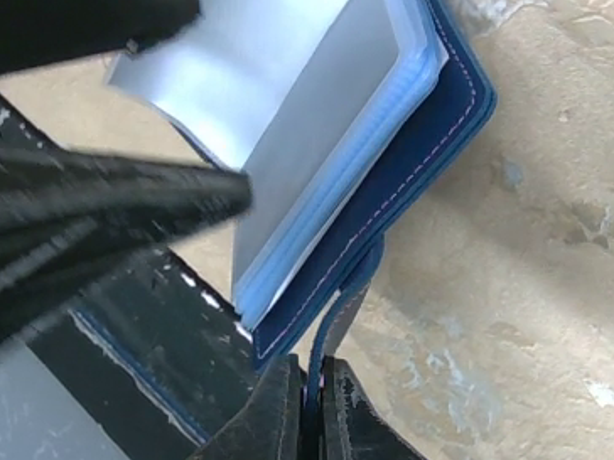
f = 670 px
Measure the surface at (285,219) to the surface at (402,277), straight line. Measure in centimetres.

6.2

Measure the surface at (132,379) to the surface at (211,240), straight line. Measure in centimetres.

8.7

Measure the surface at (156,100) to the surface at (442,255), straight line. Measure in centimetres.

11.6

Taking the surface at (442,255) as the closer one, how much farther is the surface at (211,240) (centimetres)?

5.7

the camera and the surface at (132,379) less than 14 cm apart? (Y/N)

N

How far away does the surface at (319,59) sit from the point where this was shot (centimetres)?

20.4

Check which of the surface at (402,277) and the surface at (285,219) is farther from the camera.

surface at (402,277)

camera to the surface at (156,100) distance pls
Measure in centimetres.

24.3

